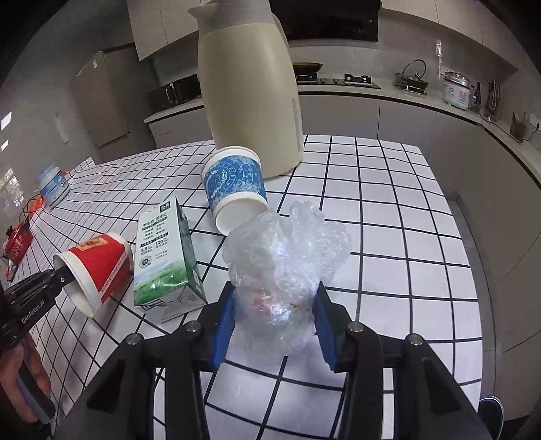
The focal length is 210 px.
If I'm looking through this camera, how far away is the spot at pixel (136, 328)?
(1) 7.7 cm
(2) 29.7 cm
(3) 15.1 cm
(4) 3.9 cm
(3) 15.1 cm
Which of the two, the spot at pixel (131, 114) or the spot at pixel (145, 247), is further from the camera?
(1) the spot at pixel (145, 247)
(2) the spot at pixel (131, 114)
(2) the spot at pixel (131, 114)
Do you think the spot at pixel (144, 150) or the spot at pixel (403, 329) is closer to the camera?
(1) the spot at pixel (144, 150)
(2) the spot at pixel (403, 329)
(2) the spot at pixel (403, 329)
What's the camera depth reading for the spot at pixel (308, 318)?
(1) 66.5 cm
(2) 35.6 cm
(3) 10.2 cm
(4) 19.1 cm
(3) 10.2 cm
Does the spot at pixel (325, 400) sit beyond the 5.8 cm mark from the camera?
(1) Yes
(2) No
(1) Yes
